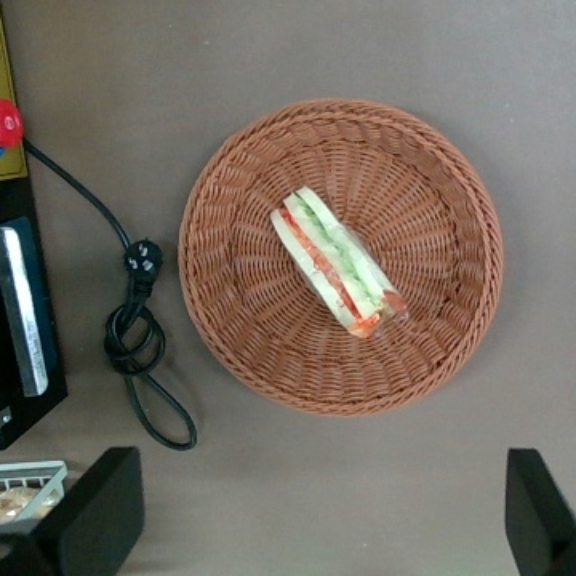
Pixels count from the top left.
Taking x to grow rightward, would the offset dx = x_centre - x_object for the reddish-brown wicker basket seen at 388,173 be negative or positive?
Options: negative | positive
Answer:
negative
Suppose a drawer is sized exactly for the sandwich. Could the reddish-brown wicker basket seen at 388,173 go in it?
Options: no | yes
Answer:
no
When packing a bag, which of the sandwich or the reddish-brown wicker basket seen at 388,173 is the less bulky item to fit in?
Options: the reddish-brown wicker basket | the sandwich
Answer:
the sandwich
